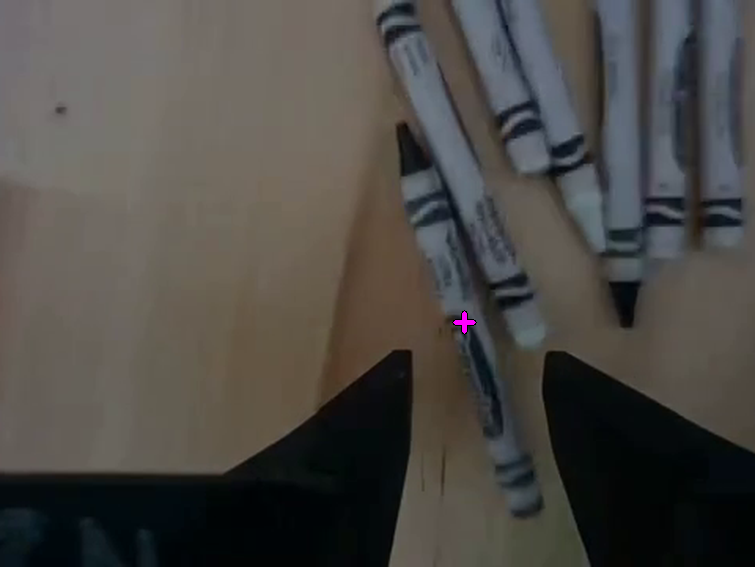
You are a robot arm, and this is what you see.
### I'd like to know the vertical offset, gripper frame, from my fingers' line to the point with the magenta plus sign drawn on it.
Looks like 1.0 centimeters up.

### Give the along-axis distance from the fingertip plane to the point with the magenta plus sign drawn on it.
0.7 centimeters.

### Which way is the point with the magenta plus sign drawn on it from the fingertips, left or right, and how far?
Probably 0.4 centimeters left.

